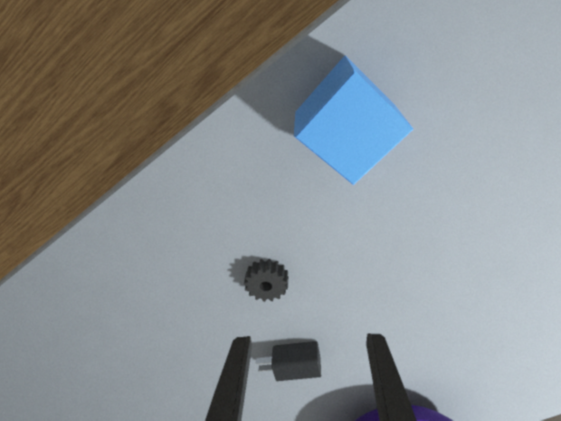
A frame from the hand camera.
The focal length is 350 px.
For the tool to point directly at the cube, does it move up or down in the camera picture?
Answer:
up
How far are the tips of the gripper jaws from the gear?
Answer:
189 mm
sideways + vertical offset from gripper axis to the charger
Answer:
15 mm left / 219 mm down
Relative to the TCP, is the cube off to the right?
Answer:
yes
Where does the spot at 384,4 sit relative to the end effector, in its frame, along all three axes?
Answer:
47 mm right / 92 mm up / 163 mm forward
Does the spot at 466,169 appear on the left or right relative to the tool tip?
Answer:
right
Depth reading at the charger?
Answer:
350 mm
